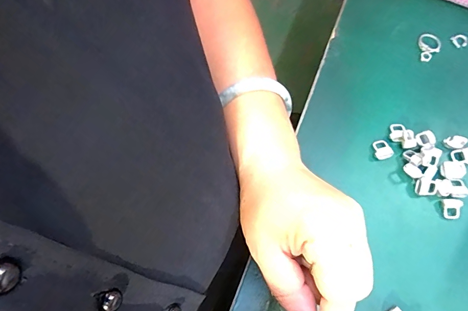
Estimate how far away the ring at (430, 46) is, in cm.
34.5
